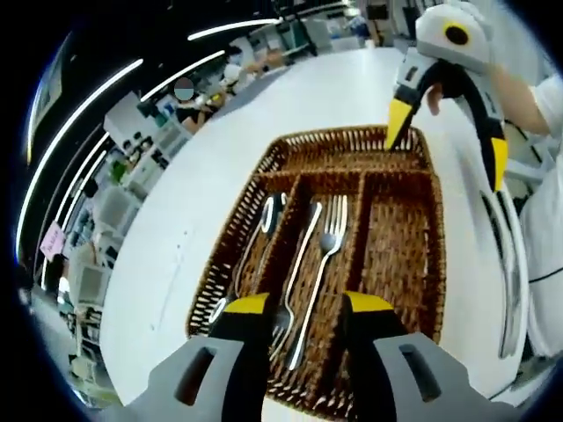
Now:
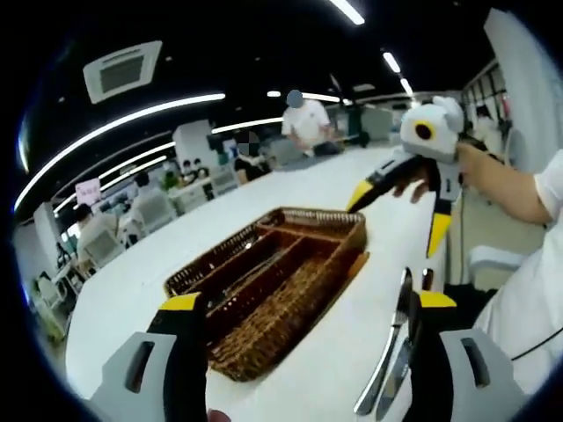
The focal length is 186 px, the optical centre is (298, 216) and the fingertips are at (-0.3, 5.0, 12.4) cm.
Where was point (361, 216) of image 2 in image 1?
[417, 132]
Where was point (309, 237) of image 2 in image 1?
[372, 173]
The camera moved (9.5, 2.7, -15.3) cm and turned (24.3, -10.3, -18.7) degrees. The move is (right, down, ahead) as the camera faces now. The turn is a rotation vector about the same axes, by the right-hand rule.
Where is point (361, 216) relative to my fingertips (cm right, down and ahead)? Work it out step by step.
In image 1: (417, 132)
Lens distortion: too large to triangulate
Estimated depth ≈ 33.5 cm
Right of the camera ≈ 11.8 cm
Down from the camera ≈ 0.0 cm
Offset = (right, down, depth) − fingertips = (11.8, 0.0, 33.5) − (-0.3, 5.0, 12.4) = (12.1, -5.0, 21.1) cm
Would closing now pinch that exact spot? no
